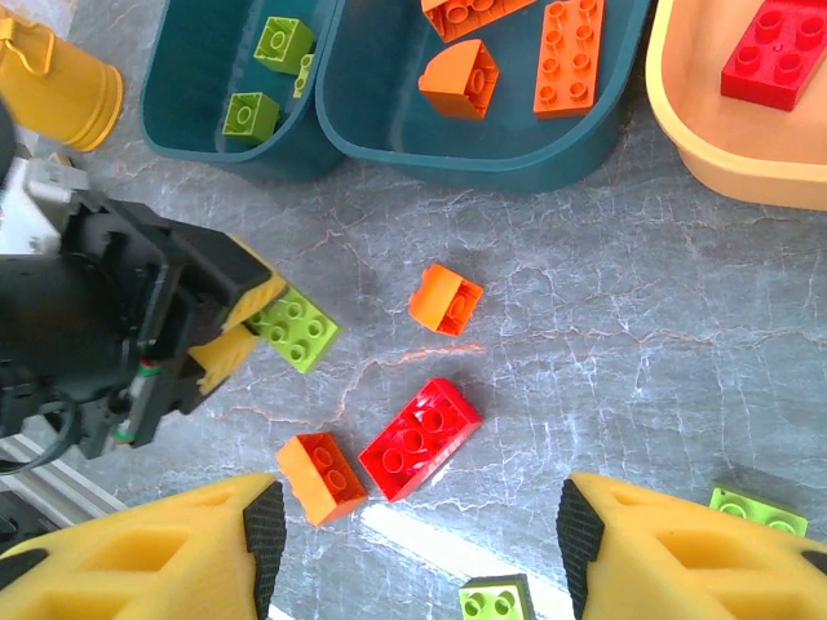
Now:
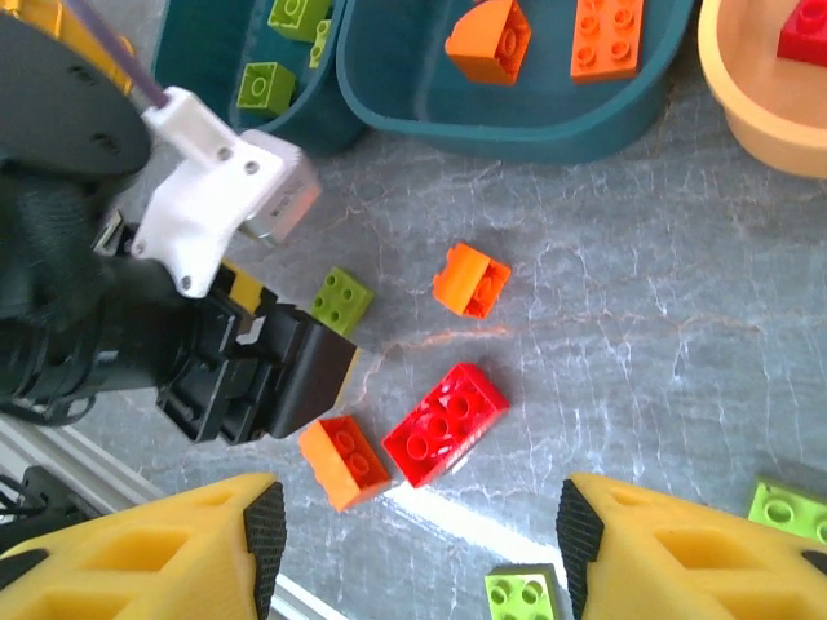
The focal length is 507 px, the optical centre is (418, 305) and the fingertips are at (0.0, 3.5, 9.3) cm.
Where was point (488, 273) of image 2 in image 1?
[461, 292]
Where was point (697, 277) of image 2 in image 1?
[655, 294]
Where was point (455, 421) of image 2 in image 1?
[430, 435]
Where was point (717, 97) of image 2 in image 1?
[666, 132]
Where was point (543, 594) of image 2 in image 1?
[515, 605]
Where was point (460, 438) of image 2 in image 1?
[435, 452]
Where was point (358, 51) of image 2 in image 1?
[336, 85]
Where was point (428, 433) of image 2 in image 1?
[403, 447]
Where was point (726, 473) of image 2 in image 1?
[686, 481]
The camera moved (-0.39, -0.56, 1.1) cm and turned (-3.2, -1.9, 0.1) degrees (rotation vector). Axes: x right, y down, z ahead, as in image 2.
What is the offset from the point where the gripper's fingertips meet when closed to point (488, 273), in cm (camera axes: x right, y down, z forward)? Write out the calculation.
Match in image 1: (461, 292)
Lens distortion: small
With the camera's turn undone = (461, 292) rotated by (3.2, 1.9, -0.1) degrees = (478, 263)
Shift in x = 478 - 488 = -10 px
Pixels from centre = 478 - 418 = 60 px
Depth = (focal length * move right - pixels from centre * move ahead) / shift = (507 * (-0.39) - 60 * 1.1) / (-10) = (-197.73 - 66) / (-10) = -263.73 / (-10) = 26.4 cm
Right of the camera = (x - centre x) * depth / focal length = (488 - 418) * 26.4 / 507 = 3.6 cm
Down from the camera = (y - centre y) * depth / focal length = (273 - 305) * 26.4 / 507 = -1.7 cm
From the fingertips = (right, down, depth) - fingertips = (3.6, -1.7, 26.4) - (0.0, 3.5, 9.3) = (3.6, -5.2, 17.1) cm
Would closing now pinch that exact spot? no
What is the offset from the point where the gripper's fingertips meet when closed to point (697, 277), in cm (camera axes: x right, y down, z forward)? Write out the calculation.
Match in image 1: (655, 294)
Lens distortion: small
With the camera's turn undone = (655, 294) rotated by (3.2, 1.9, -0.1) degrees = (676, 265)
Shift in x = 676 - 697 = -21 px
Pixels from centre = 676 - 418 = 258 px
Depth = (focal length * move right - pixels from centre * move ahead) / shift = (507 * (-0.39) - 258 * 1.1) / (-21) = (-197.73 - 283.8) / (-21) = -481.53 / (-21) = 22.9 cm
Right of the camera = (x - centre x) * depth / focal length = (697 - 418) * 22.9 / 507 = 12.6 cm
Down from the camera = (y - centre y) * depth / focal length = (277 - 305) * 22.9 / 507 = -1.3 cm
From the fingertips = (right, down, depth) - fingertips = (12.6, -1.3, 22.9) - (0.0, 3.5, 9.3) = (12.6, -4.8, 13.6) cm
Would closing now pinch that exact spot? no
